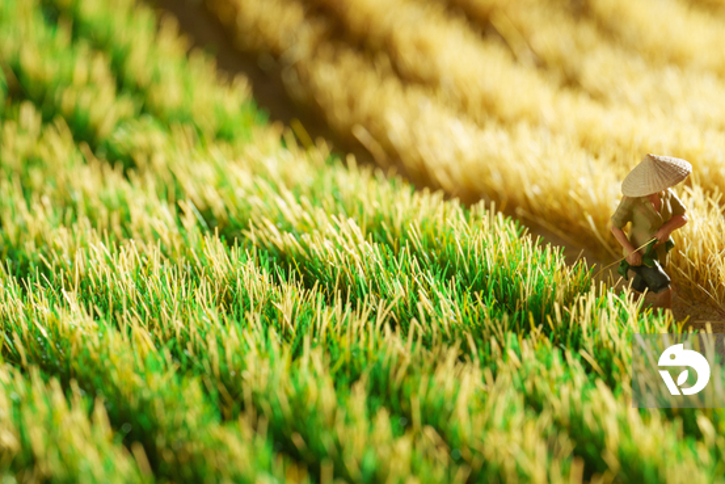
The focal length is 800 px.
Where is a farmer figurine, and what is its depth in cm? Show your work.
Position in the image: (650, 223)
Endpoints: (654, 306), (656, 155)
Span in pixels = √((656 - 654)² + (306 - 155)²) = 151 px
Real span ≈ 2.2 cm
Depth = focal length · real span / span in pixels = 800 · 2.2 / 151 = 11.7 cm
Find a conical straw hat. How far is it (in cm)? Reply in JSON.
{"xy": [654, 175], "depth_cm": 11.3}
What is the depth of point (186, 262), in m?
0.14
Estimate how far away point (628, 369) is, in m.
0.11
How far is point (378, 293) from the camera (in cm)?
13.0
